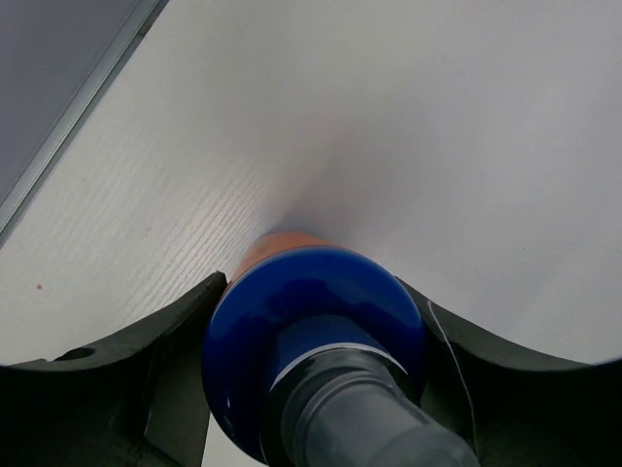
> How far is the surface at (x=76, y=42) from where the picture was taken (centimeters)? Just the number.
21.0
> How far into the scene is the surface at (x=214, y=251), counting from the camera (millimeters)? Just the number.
220
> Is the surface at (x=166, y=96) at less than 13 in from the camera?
yes
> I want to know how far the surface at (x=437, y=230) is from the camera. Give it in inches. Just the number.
8.7
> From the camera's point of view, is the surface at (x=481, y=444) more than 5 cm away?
yes
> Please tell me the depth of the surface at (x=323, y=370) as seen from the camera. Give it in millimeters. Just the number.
72
